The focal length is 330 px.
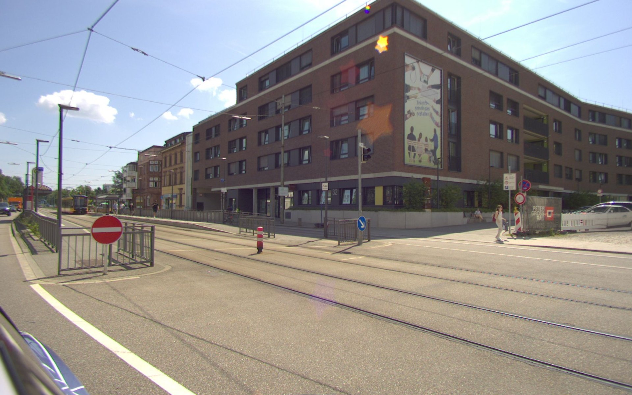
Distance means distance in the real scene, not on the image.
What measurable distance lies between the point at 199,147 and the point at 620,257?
167ft

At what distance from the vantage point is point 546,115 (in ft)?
137

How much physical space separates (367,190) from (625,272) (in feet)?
62.1

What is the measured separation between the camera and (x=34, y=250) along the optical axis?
10002 millimetres

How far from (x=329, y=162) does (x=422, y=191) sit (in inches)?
366

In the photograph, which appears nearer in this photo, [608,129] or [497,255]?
[497,255]

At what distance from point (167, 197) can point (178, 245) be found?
184 feet

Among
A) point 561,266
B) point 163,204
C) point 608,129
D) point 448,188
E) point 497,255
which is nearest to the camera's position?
point 561,266

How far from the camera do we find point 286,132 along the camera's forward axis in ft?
114

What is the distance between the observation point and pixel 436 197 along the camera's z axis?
25.3 metres

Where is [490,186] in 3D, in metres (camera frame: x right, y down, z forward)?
(15.97, -0.87, 29.24)

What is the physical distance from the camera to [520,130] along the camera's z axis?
120 feet

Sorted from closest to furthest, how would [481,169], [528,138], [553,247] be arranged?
[553,247]
[481,169]
[528,138]

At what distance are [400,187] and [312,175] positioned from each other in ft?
30.1

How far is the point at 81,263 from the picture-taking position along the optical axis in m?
8.11

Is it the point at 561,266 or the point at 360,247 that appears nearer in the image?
the point at 561,266

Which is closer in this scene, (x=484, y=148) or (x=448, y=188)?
(x=448, y=188)

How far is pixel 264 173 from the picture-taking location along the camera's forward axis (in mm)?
37504

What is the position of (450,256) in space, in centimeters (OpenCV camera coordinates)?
(425, 178, 1004)

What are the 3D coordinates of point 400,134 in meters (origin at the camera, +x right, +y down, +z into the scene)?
(6.66, -4.49, 24.62)

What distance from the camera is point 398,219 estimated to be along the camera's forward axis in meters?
23.0

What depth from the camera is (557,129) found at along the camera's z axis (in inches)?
1747

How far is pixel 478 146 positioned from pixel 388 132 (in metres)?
12.1
